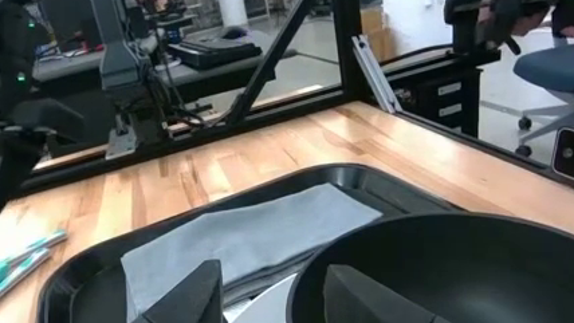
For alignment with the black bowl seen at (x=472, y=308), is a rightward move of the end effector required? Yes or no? yes
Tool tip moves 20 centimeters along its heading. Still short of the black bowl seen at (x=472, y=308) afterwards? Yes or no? no
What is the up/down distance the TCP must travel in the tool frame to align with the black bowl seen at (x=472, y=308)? down: 8.6 centimeters
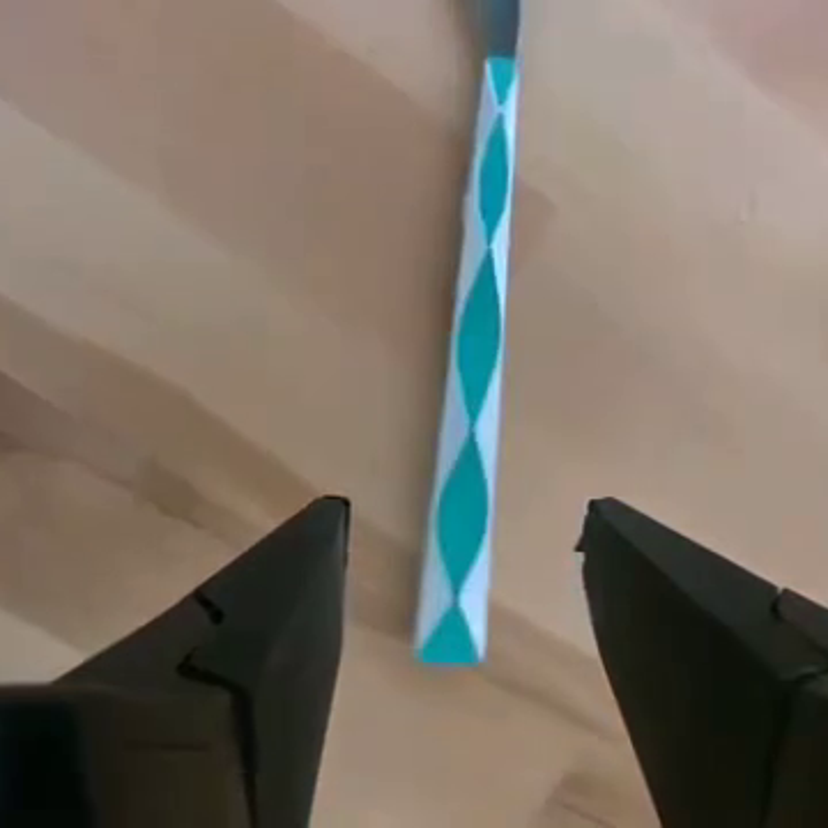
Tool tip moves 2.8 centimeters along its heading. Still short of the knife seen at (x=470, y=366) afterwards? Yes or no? yes
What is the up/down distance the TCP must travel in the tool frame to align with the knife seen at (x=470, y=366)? up: 1.2 centimeters
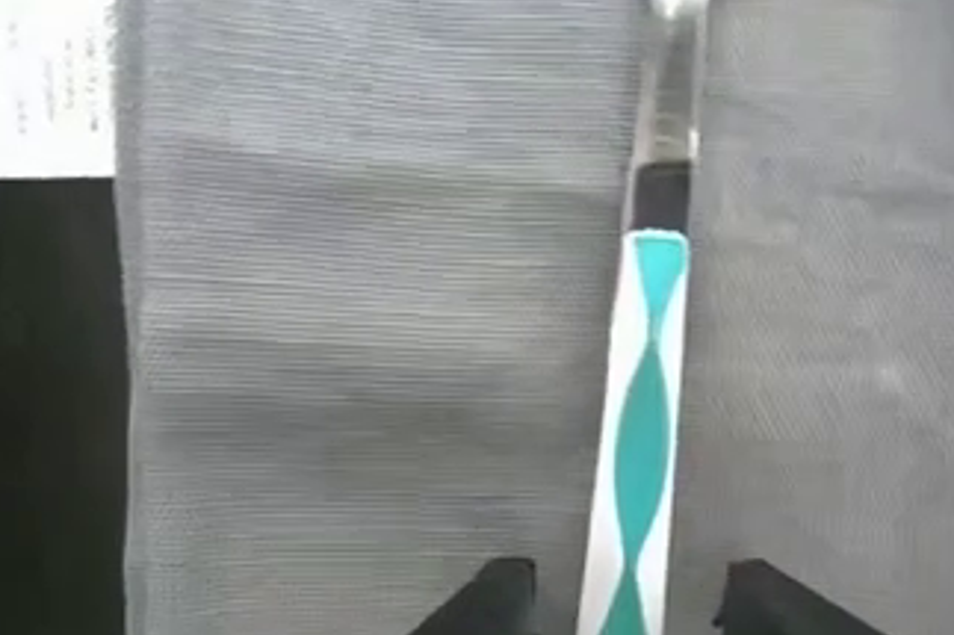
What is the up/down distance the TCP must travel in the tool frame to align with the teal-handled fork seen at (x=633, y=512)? up: 1.3 centimeters
